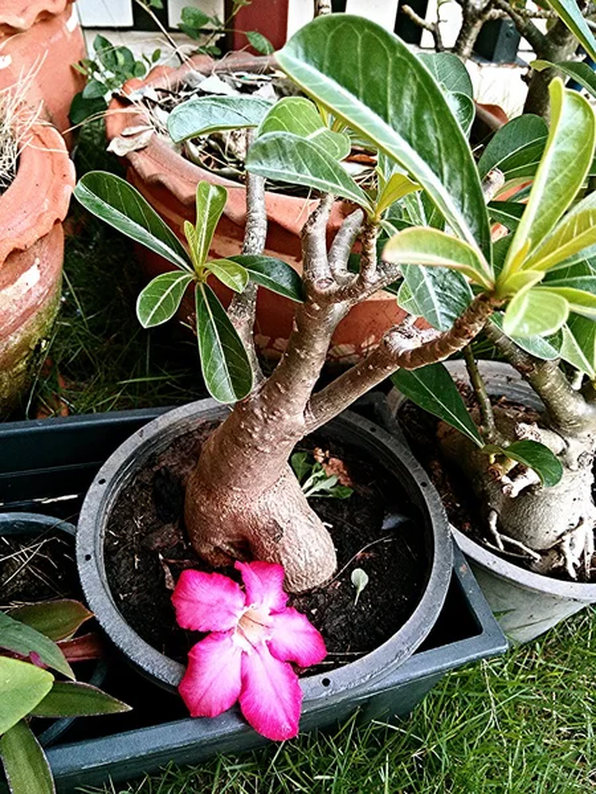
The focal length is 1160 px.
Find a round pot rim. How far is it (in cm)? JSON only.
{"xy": [307, 683], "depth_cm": 58.5}
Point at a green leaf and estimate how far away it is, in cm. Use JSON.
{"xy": [391, 111], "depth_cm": 43.6}
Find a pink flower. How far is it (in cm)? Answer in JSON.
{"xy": [245, 647], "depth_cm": 59.2}
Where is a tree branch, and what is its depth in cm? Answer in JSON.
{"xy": [397, 356], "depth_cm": 52.6}
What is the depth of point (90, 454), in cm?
73.1
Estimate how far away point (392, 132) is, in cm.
43.5
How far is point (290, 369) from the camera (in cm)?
57.7
